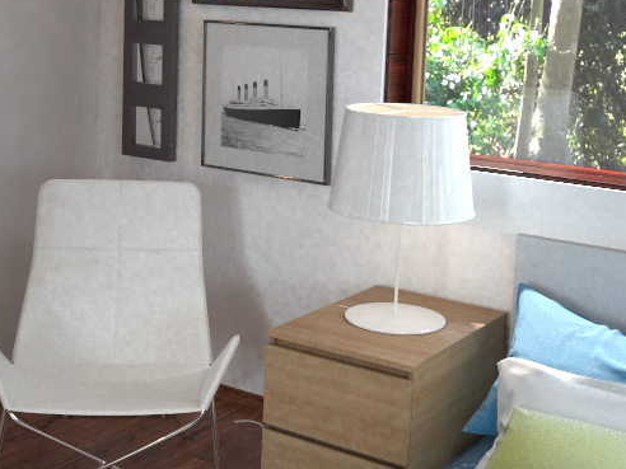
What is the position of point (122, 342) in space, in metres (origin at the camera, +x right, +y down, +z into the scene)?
(-0.58, 0.32, 3.41)

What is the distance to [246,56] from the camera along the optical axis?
11.9ft

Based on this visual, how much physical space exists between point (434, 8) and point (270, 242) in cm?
95

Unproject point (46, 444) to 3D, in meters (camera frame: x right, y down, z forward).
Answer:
(-0.82, 0.64, 3.49)

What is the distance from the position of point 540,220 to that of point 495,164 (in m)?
0.24

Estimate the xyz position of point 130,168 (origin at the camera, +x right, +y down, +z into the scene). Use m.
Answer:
(-0.66, -0.24, 4.01)

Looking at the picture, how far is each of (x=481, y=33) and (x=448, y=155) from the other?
618 millimetres

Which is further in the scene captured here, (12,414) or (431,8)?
(431,8)

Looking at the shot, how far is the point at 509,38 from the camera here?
332 cm

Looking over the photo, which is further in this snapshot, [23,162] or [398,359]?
[23,162]

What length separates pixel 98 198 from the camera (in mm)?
3448

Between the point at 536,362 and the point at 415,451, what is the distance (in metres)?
0.38

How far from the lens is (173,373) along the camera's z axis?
332 centimetres

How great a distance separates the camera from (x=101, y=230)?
3.45 metres

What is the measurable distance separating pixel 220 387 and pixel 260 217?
2.06 feet

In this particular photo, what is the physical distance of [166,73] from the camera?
3.80 m

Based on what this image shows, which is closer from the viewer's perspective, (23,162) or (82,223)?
(82,223)

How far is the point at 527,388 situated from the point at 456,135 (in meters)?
0.66

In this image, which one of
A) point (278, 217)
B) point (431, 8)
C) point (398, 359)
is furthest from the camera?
point (278, 217)

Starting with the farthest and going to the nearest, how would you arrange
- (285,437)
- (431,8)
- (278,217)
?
1. (278,217)
2. (431,8)
3. (285,437)

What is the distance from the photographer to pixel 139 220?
347 centimetres

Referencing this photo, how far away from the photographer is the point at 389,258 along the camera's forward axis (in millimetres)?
3501

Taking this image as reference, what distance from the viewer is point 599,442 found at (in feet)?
8.05
